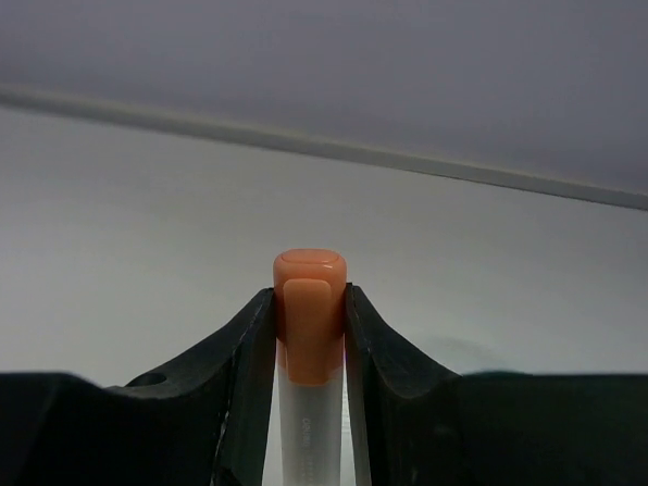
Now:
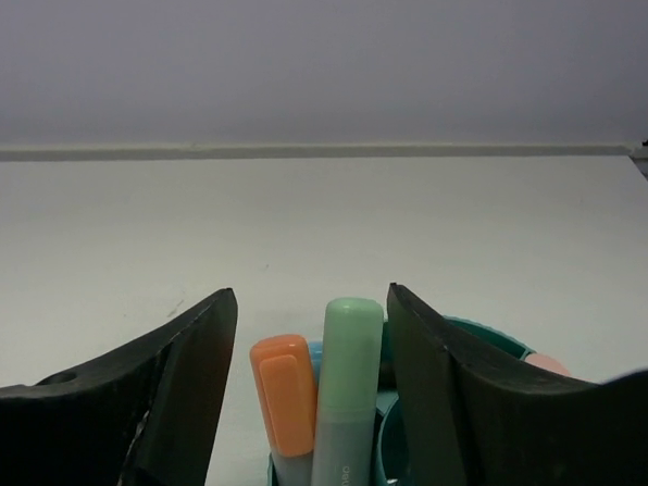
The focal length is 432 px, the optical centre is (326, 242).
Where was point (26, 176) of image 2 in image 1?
[181, 140]
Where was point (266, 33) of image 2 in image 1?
[424, 59]
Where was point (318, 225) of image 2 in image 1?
[430, 243]
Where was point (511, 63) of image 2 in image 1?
[642, 126]
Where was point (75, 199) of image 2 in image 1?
[224, 173]
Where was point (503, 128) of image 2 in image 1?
[611, 176]
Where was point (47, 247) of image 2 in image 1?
[204, 217]
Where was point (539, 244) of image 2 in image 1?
[618, 302]
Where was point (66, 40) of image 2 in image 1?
[242, 31]
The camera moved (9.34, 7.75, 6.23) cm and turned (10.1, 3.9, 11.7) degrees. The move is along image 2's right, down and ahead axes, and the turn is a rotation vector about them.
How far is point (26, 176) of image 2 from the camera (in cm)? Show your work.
Match in image 1: (181, 140)
Lens distortion: small
With the camera's turn undone = (181, 140) rotated by (-10.1, -3.9, -11.7) degrees = (141, 250)
Disparity in x = 141 − 26 = 115 px
Pixels from centre = 141 − 326 = -185 px
Depth = (focal length × move right − pixels from centre × move ahead) ÷ disparity = (432 × 9.34 − (-185) × 6.23) ÷ 115 = (4034.88 − (-1152.55)) ÷ 115 = 5187.43 ÷ 115 = 45.1 cm
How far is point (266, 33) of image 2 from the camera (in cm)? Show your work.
Match in image 1: (424, 59)
Lens distortion: small
With the camera's turn undone = (424, 59) rotated by (-10.1, -3.9, -11.7) degrees = (360, 133)
Disparity in y = 133 − 33 = 100 px
Pixels from centre = 133 − 242 = -109 px
Depth = (focal length × move down − pixels from centre × move ahead) ÷ disparity = (432 × 7.75 − (-109) × 6.23) ÷ 100 = (3348 − (-679.07)) ÷ 100 = 4027.07 ÷ 100 = 40.3 cm
